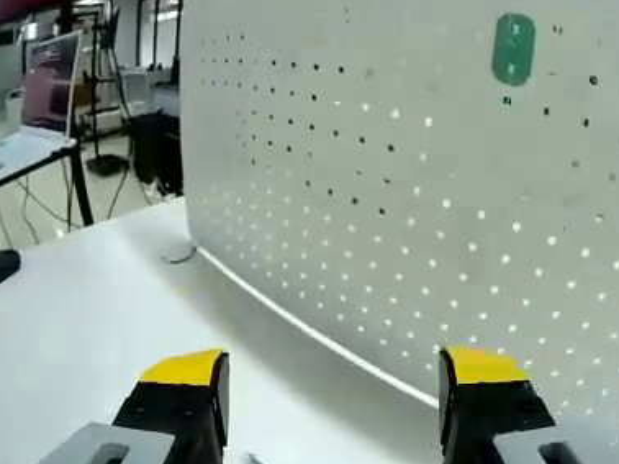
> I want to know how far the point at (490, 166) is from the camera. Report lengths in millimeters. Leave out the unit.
196
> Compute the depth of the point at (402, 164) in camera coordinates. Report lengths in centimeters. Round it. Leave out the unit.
24
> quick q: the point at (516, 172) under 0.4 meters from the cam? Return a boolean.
True
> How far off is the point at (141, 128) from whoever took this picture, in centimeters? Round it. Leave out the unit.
240
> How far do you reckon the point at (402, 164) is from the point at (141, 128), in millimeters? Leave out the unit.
2667
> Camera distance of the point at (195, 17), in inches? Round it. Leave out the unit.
14
